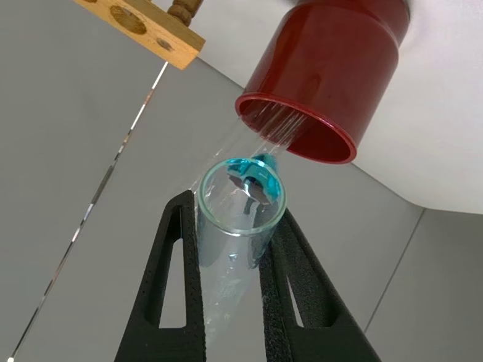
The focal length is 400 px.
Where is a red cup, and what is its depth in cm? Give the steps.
Location: (327, 65)
Opposite edges: (271, 41), (383, 91)
Size in pixels = sqrt((383 - 271)**2 + (91 - 41)**2) = 123 px
True size ~ 7.3 cm
Depth = focal length * true size / size in pixels = 400 * 7.3 / 123 = 23.7 cm
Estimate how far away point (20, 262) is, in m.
0.418
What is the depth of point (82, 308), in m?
0.443
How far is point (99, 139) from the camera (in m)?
0.423
